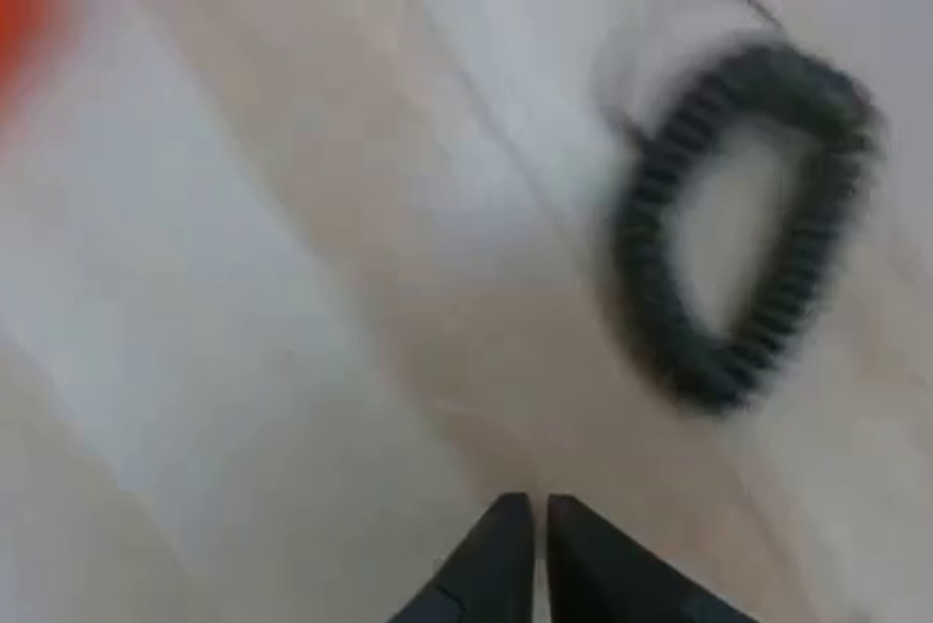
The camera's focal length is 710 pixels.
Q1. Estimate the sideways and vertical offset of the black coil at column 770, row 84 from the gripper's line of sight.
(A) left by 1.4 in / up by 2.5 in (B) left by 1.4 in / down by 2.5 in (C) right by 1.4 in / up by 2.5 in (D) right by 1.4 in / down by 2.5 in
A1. (C) right by 1.4 in / up by 2.5 in

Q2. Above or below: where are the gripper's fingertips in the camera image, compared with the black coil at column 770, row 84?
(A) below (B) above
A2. (A) below

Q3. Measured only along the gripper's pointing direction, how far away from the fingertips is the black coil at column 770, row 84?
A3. 0.9 in

